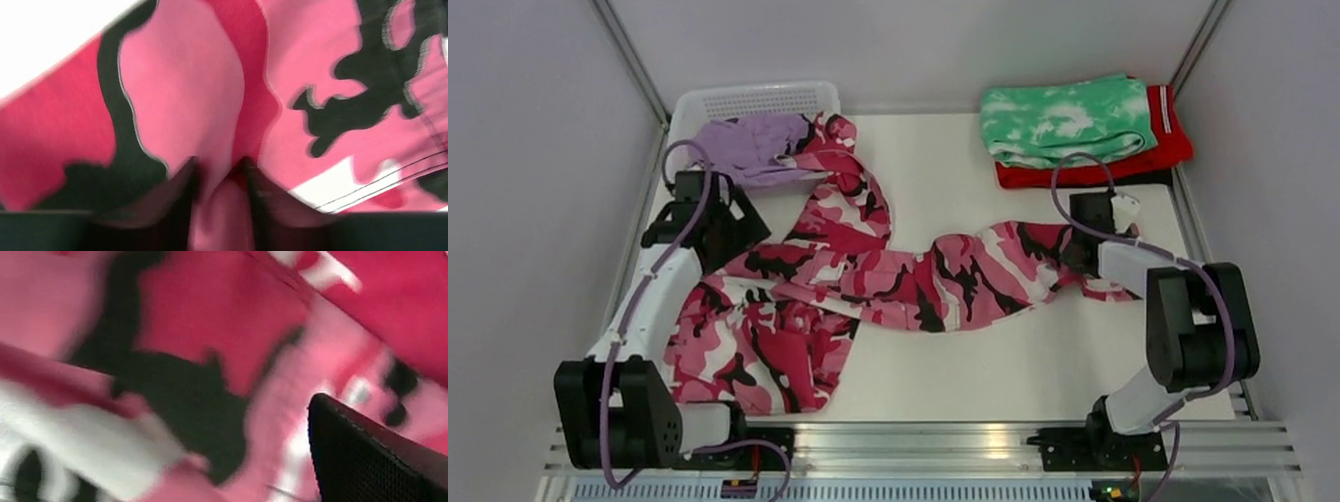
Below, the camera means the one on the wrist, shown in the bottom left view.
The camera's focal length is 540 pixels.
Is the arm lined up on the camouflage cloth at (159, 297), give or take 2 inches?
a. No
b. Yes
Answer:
b
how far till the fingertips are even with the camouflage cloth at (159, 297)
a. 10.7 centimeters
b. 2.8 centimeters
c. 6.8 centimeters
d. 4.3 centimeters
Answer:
c
